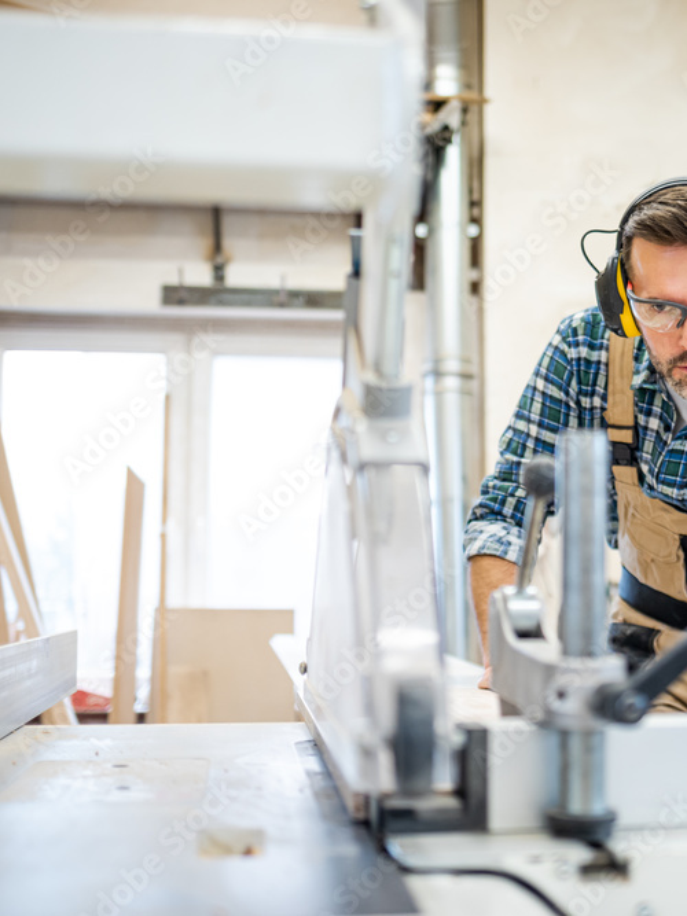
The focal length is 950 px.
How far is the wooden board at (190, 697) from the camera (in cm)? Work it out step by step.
Edge pixels: (186, 664), (186, 723)
Physical size ~ 21.2 cm
Size in pixels = 723 - 664 = 59 px
Distance = focal length * physical size / size in pixels = 950 * 21.2 / 59 = 341.4 cm
